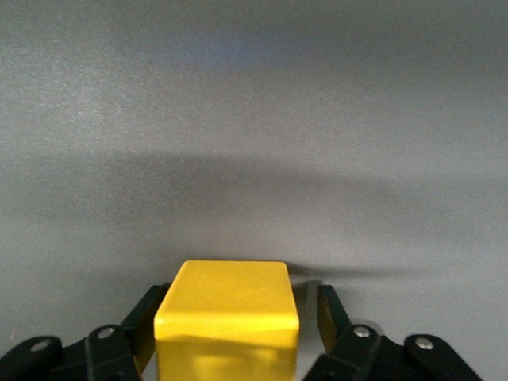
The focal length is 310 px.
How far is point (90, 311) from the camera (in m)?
0.151
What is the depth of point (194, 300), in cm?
10.9
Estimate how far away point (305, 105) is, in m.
0.139
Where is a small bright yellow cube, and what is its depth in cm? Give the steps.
Location: (226, 325)
Edges: (155, 320), (298, 320)
Size in the image = 298 - 155 = 143 px
Physical size: about 4.8 cm
Depth = focal length * physical size / size in the image = 310 * 4.8 / 143 = 10.4 cm
